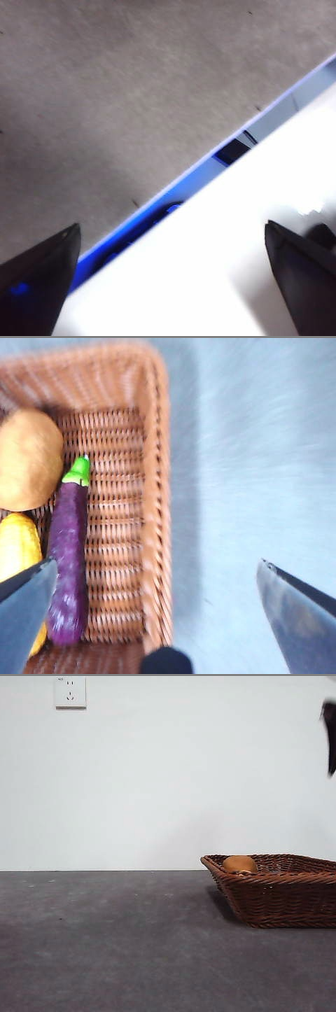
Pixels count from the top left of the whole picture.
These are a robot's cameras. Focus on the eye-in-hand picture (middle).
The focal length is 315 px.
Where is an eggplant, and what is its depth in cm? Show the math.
Position in the image: (70, 554)
Opposite edges: (48, 550), (85, 550)
Span in pixels = 85 - 48 = 37 px
Real span ≈ 3.1 cm
Depth = focal length × real span / span in pixels = 315 × 3.1 / 37 = 26.4 cm
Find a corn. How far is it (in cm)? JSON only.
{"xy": [15, 549], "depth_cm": 27.3}
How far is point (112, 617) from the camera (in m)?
0.083
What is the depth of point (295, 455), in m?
0.288
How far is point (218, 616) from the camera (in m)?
0.085
